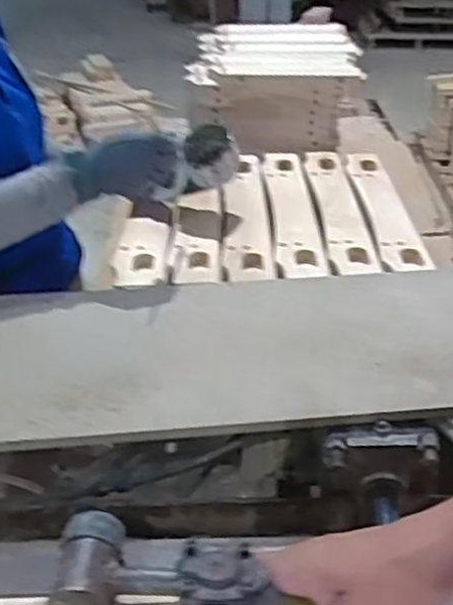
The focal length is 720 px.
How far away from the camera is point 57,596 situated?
528mm

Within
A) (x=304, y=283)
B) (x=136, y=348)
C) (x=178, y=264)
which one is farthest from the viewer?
(x=178, y=264)

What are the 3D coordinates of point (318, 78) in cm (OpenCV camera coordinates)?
(18.7, -43.2, 146.9)

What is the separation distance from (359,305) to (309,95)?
748 millimetres

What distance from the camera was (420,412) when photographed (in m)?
0.688

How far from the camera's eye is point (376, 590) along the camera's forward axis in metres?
0.362

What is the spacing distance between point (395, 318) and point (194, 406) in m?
0.267

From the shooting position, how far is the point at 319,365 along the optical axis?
2.466 feet

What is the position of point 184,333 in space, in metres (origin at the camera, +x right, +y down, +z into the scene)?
(-0.045, 0.037, 0.834)

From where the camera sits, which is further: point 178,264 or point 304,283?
point 178,264

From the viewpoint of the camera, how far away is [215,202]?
1.184 metres

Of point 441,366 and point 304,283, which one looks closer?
point 441,366

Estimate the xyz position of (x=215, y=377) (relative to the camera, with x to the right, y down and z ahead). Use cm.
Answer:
(-0.9, 8.0, 75.5)

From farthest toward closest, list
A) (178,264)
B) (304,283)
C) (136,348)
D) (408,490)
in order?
(178,264)
(304,283)
(136,348)
(408,490)

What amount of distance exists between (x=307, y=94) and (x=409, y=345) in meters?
0.834

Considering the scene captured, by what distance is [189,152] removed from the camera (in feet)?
3.731

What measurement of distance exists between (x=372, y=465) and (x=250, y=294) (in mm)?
295

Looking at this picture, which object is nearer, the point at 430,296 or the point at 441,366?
the point at 441,366

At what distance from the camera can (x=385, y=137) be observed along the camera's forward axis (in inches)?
87.73

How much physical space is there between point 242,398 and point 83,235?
1.030m

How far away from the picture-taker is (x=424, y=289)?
874mm

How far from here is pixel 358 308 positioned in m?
0.845

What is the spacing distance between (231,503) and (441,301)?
34.9 cm
